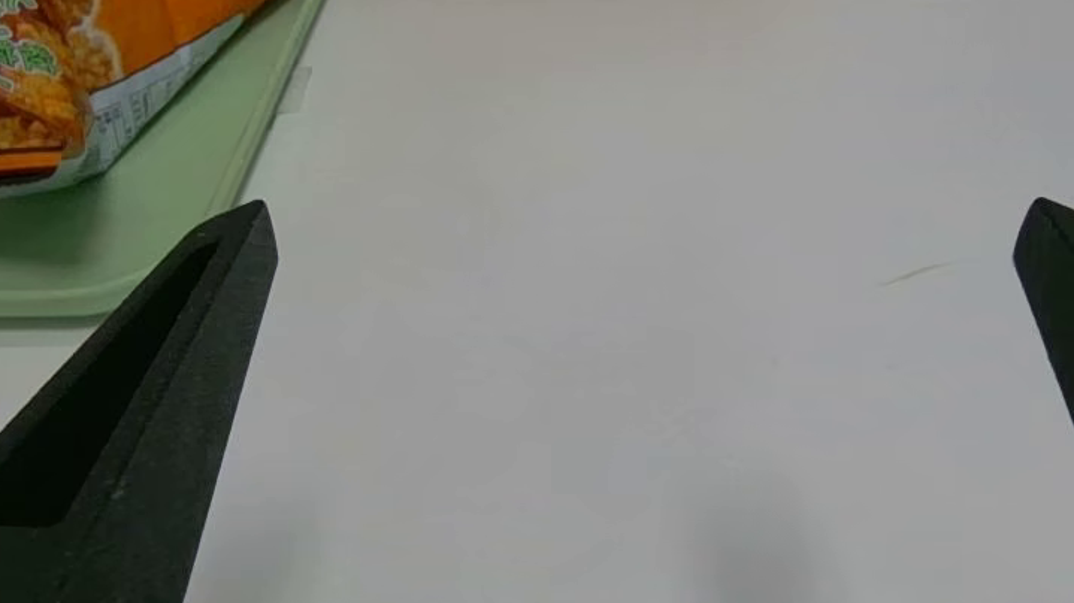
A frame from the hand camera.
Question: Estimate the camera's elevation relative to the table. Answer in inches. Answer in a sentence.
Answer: The camera is 7.2 in above the table.

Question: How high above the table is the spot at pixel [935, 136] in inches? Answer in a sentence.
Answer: The spot at pixel [935, 136] is 0.0 in above the table.

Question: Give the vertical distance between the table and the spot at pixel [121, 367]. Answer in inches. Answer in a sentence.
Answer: The spot at pixel [121, 367] is 4.6 in above the table.

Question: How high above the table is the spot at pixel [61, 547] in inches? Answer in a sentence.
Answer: Measured up from the table, the spot at pixel [61, 547] is at 4.8 in.

